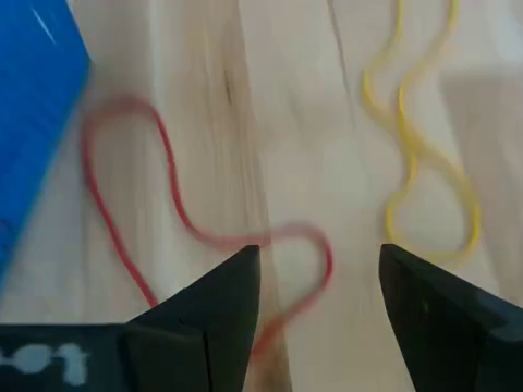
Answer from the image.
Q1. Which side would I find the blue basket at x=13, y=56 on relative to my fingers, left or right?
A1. Left

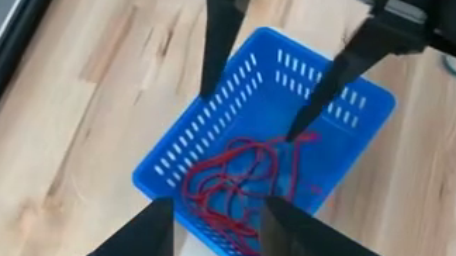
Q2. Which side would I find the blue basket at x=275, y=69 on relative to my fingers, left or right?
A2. Right

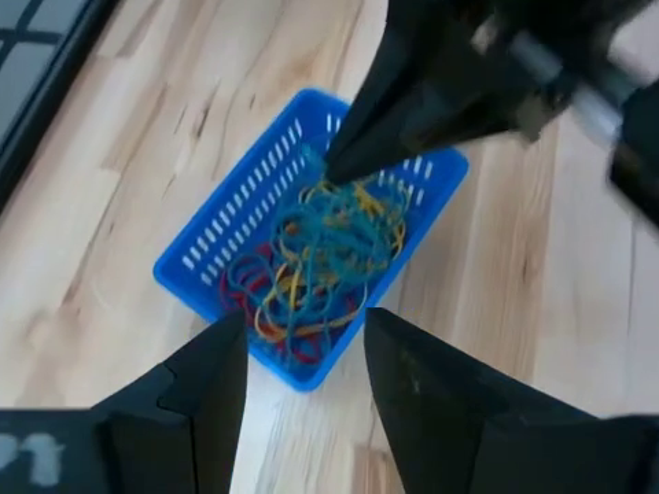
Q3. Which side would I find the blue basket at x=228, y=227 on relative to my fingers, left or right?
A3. Left

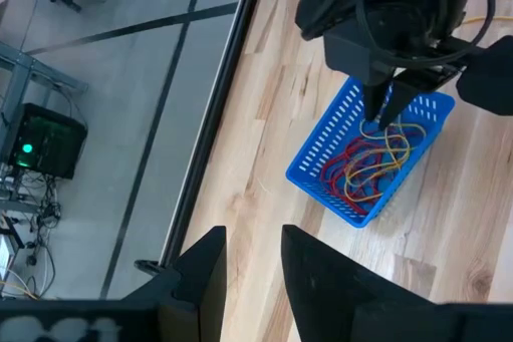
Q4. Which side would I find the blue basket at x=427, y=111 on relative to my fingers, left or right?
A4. Right

